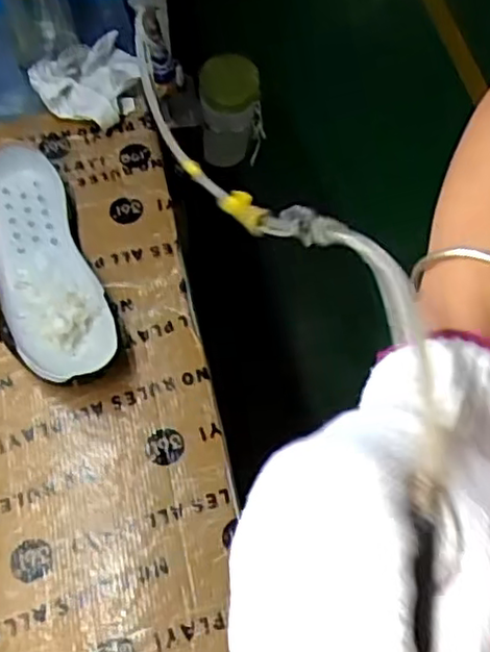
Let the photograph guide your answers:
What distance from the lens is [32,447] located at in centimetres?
60.1

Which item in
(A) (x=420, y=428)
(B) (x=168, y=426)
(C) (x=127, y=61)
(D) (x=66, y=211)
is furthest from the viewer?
(C) (x=127, y=61)

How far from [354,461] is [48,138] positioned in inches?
24.32

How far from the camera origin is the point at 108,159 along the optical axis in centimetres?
72.9

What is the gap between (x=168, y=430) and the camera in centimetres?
61.5

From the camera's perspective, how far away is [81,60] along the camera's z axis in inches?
29.20

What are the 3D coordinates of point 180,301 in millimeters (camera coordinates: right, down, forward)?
(-61, -23, 669)

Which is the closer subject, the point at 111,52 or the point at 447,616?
the point at 447,616

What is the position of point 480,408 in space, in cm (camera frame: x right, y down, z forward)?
(8.4, 3.0, 24.9)

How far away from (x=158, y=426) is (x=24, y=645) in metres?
0.199

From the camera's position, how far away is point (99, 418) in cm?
61.8

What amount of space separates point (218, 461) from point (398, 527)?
0.424 meters

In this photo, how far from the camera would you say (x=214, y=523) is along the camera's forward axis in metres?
0.579

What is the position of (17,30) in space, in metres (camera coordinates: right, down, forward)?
(-0.242, -0.313, 0.749)

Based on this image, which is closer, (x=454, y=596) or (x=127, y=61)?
(x=454, y=596)

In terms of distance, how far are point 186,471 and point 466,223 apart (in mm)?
349

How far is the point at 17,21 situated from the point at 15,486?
1.580 ft

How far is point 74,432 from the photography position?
0.611 metres

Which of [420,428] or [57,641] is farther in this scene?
[57,641]

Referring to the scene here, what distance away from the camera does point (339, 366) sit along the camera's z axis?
3.710 ft

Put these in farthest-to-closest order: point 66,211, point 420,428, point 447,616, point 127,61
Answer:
1. point 127,61
2. point 66,211
3. point 420,428
4. point 447,616

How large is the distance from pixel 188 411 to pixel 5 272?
0.702 feet

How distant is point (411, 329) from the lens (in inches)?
11.34
